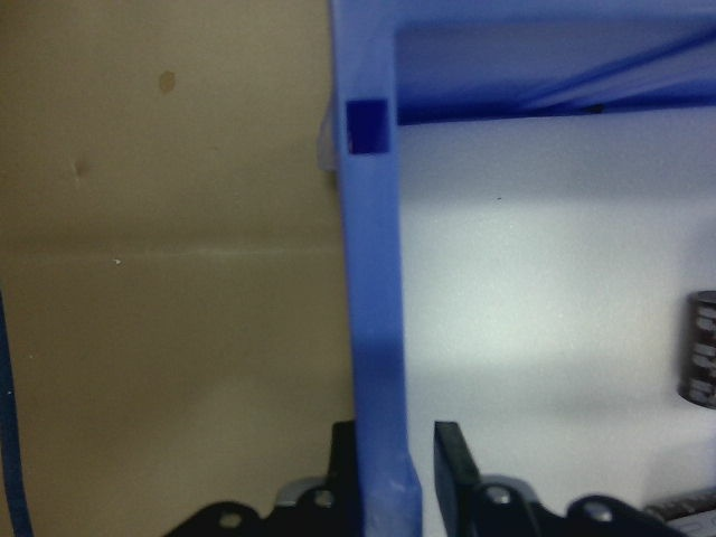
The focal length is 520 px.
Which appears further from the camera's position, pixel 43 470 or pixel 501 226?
pixel 43 470

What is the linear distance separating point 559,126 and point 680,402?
0.14 metres

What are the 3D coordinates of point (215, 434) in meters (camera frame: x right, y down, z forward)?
(-0.076, 0.086, 0.266)

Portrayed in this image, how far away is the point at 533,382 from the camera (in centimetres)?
24.1

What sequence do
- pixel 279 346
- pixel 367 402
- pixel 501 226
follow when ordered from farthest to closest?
pixel 279 346, pixel 501 226, pixel 367 402

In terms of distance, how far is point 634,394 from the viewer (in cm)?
24.2

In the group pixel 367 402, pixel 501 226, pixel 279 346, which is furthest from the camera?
pixel 279 346

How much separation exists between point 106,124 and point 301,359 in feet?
0.47

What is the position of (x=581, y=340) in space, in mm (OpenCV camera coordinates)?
(101, 34, 238)

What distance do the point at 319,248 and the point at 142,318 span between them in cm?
9.4

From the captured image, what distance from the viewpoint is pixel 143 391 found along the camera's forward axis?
0.858 ft

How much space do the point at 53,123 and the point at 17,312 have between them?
0.309 feet

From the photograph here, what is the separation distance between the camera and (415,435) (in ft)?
0.78

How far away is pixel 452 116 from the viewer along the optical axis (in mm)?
219

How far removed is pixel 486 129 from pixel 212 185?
0.13 metres

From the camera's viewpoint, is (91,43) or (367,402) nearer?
(367,402)

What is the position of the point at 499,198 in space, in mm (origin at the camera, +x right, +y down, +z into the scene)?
(60, -31, 228)

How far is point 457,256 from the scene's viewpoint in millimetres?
233

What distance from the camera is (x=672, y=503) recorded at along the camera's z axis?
0.25 meters

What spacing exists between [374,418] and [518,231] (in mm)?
142

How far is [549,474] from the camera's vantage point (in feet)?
0.80

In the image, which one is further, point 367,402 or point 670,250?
point 670,250

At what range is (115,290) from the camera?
253 millimetres
